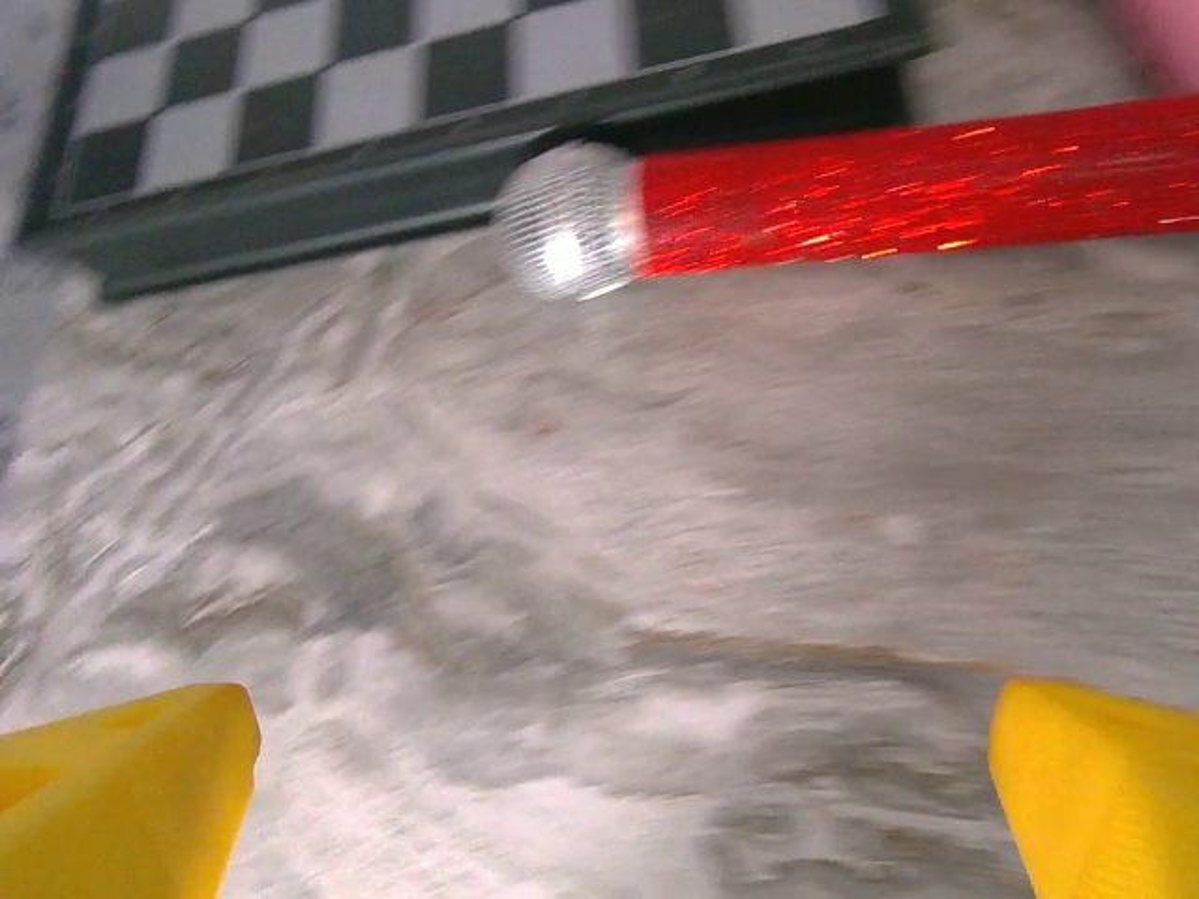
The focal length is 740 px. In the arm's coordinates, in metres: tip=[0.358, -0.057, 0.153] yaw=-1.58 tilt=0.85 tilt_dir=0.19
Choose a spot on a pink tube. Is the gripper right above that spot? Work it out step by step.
Pink tube: at (1164, 47)
Where the gripper would land: (718, 739)
Error right in the picture ≈ 0.156 m
Error up in the picture ≈ 0.206 m
Picture right, in the arm's axes = (cos(yaw), sin(yaw)) = (cos(-1.58), sin(-1.58)) = (-0.009, -1.000)
Picture up, in the arm's axes = (-sin(yaw), cos(yaw)) = (1.000, -0.009)
Move = error right · picture right + error up · picture up = 0.156 · (-0.009, -1.000) + 0.206 · (1.000, -0.009) = (0.205, -0.158) m
Target = tip + move = (0.358, -0.057) + (0.205, -0.158) = (0.563, -0.215) m
Length of the move = √(0.205² + (-0.158)²) = 0.259 m
Lined up (within 0.02 m)? 0.259 ≥ 0.02, so no
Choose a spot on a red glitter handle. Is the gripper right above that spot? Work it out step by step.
Red glitter handle: at (1110, 169)
Where the gripper would land: (718, 739)
Error right in the picture ≈ 0.123 m
Error up in the picture ≈ 0.149 m
Picture right, in the arm's axes = (cos(yaw), sin(yaw)) = (cos(-1.58), sin(-1.58)) = (-0.009, -1.000)
Picture up, in the arm's axes = (-sin(yaw), cos(yaw)) = (1.000, -0.009)
Move = error right · picture right + error up · picture up = 0.123 · (-0.009, -1.000) + 0.149 · (1.000, -0.009) = (0.148, -0.124) m
Target = tip + move = (0.358, -0.057) + (0.148, -0.124) = (0.506, -0.181) m
Length of the move = √(0.148² + (-0.124)²) = 0.193 m
Lined up (within 0.02 m)? 0.193 ≥ 0.02, so no
